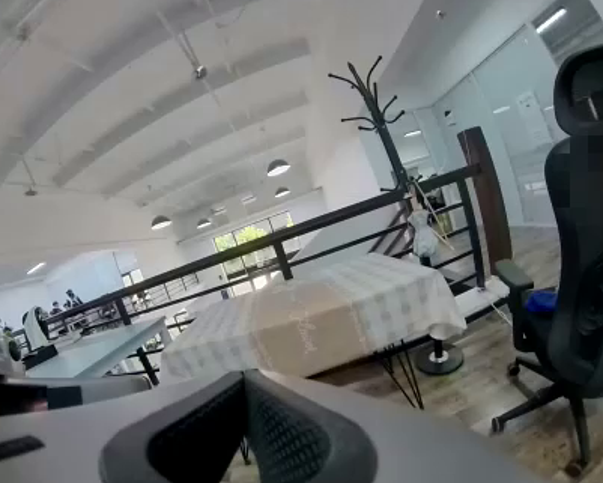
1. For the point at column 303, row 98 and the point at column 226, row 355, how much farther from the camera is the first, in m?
3.76 m.
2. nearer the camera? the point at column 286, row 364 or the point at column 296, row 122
The point at column 286, row 364.
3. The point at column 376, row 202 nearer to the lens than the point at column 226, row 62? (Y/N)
Y.
